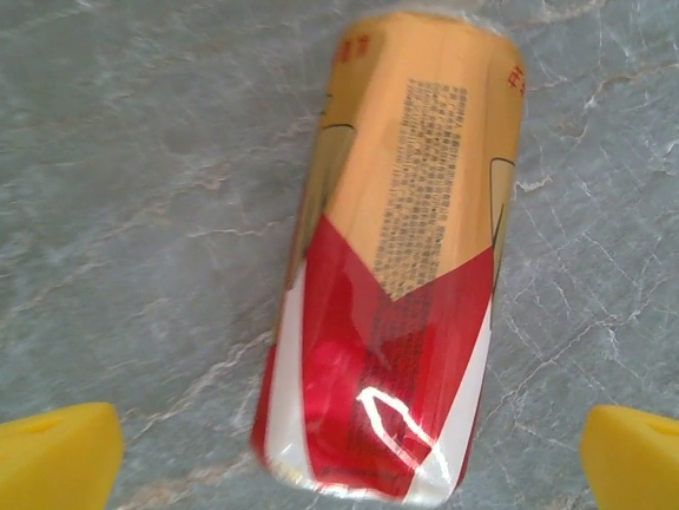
The depth of the spot at x=50, y=449 is 7 centimetres.
In this image, the depth of the spot at x=625, y=92 is roughly 19 centimetres.
Taking the spot at x=378, y=58 as the reference, the spot at x=126, y=363 is farther away by 6 centimetres.
The z-distance from the camera to the spot at x=235, y=197 is 19 centimetres.
A string stretched from the spot at x=235, y=197 to the spot at x=647, y=381 would measure 19 centimetres.
